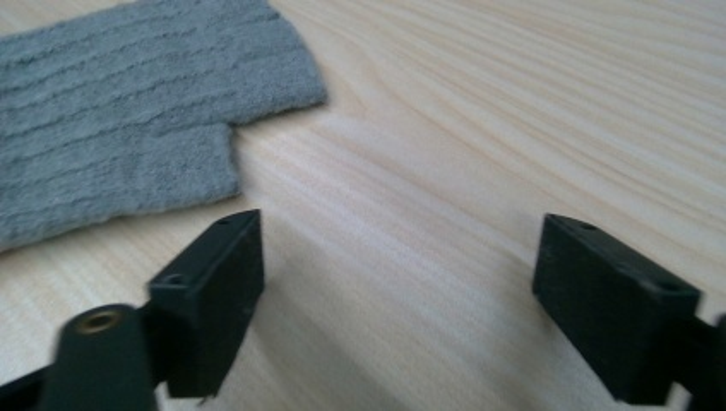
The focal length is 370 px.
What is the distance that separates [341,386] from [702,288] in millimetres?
103

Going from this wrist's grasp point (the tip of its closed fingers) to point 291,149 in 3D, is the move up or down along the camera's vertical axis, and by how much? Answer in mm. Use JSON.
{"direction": "up", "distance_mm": 25}

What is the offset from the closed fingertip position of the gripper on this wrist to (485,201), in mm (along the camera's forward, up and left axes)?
(5, 8, -30)

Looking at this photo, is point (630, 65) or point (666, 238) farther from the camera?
point (630, 65)

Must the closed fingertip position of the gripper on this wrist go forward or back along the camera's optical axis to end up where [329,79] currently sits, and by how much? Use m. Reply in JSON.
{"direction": "forward", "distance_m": 0.031}

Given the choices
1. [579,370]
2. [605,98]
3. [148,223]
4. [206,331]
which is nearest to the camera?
[206,331]

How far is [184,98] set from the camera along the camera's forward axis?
137mm

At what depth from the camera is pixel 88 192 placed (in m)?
0.116

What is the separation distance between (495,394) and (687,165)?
0.334ft

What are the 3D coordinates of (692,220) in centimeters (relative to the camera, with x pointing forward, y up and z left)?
(11.3, -0.5, -10.1)

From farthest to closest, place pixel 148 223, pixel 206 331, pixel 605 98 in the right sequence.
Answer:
pixel 605 98
pixel 148 223
pixel 206 331

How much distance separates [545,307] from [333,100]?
0.097 metres

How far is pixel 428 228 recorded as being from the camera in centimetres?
11.2

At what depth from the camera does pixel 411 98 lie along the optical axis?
139mm

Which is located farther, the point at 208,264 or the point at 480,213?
the point at 480,213

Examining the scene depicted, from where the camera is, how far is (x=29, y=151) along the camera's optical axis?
12.4 cm

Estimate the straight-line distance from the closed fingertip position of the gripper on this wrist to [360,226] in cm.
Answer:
0.9

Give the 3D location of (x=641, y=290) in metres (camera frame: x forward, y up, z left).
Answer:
(0.060, -0.014, -0.045)

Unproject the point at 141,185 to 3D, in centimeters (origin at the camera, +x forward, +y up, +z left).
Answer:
(11.8, 0.6, 7.1)

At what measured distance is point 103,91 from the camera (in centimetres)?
13.6

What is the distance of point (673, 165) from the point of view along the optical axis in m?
0.123

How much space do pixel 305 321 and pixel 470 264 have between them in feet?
0.160

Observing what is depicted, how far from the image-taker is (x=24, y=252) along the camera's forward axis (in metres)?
0.109

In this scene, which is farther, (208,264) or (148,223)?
(148,223)

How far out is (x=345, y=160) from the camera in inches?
4.92

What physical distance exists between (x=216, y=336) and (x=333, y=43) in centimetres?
12.7
